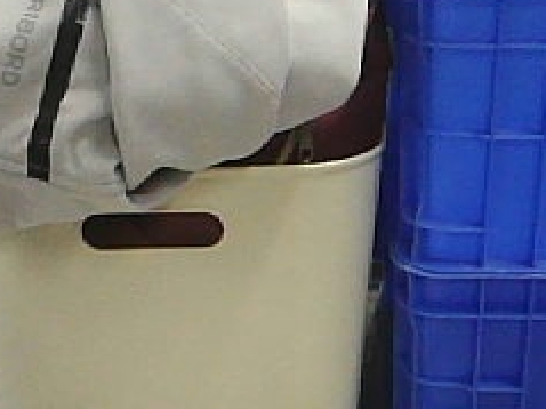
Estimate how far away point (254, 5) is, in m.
0.508
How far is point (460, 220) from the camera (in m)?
0.628
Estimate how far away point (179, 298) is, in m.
0.631
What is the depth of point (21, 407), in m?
0.660
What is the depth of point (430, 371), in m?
0.675
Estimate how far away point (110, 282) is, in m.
0.623
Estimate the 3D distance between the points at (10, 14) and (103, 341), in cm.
21.3
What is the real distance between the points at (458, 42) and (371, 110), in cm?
7.3
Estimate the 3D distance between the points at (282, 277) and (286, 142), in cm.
7.5
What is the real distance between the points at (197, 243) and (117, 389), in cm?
10.2
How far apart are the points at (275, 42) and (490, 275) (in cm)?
19.7
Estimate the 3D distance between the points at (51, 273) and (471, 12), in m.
0.265
